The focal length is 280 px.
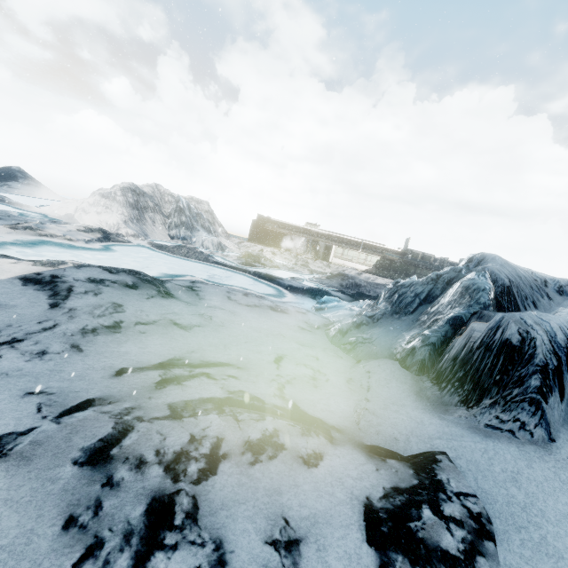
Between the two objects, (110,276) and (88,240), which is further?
(88,240)

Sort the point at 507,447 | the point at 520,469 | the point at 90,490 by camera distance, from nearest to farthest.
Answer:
the point at 90,490 → the point at 520,469 → the point at 507,447

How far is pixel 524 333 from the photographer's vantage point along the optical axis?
6.45 meters

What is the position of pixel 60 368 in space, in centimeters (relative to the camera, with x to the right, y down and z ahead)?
(-465, 177, 592)

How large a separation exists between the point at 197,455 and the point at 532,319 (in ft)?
25.5

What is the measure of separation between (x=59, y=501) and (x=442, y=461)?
19.1 ft

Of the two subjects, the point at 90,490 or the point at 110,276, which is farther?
the point at 110,276

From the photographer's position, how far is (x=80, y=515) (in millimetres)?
3242

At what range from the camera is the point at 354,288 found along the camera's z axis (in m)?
27.0

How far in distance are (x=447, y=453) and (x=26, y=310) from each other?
431 inches

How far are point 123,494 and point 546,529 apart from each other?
18.8ft

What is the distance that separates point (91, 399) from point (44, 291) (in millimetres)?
6192

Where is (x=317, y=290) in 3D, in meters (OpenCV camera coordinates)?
(2.40, 0.48, 20.47)

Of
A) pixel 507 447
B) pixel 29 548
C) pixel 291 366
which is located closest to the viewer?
pixel 29 548

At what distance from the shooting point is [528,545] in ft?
12.5

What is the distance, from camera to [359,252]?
142 feet

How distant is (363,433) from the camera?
607cm

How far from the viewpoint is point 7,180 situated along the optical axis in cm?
4403

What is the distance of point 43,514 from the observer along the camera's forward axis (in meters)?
3.21

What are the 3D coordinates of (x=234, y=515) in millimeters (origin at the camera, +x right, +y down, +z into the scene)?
(-613, 2879, 3537)

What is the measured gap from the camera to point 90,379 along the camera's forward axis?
578 cm

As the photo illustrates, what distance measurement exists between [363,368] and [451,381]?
8.45 ft

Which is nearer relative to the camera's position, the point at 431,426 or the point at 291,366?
the point at 431,426
